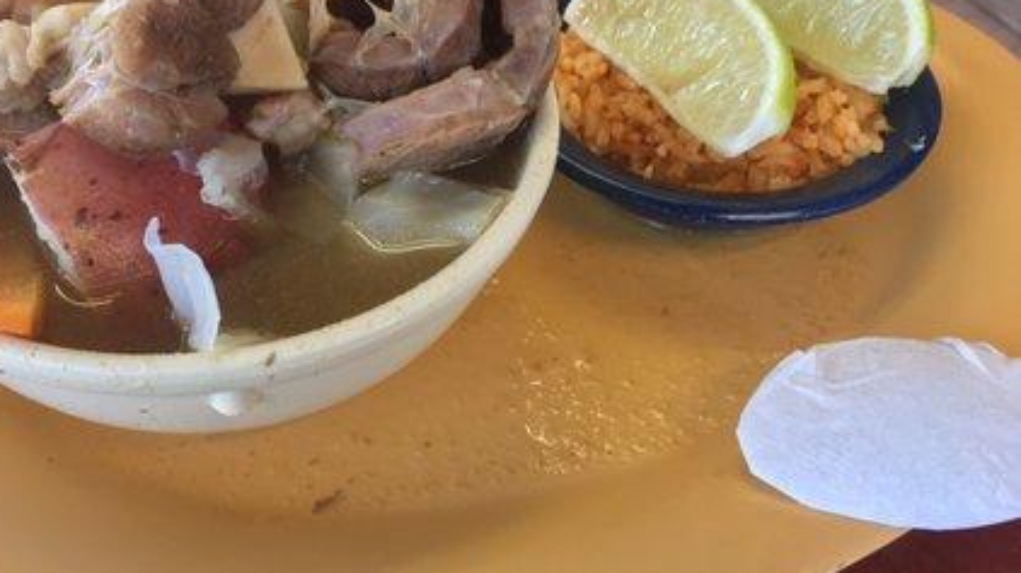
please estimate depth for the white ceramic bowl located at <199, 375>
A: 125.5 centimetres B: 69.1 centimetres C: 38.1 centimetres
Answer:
C
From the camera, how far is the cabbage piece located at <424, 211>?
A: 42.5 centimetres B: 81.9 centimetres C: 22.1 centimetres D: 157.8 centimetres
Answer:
A
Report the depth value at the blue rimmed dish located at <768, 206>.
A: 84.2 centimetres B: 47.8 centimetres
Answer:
B
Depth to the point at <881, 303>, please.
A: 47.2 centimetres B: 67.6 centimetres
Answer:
A
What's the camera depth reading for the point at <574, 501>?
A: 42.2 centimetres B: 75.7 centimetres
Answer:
A
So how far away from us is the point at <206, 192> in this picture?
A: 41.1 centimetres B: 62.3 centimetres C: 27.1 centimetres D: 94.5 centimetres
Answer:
A
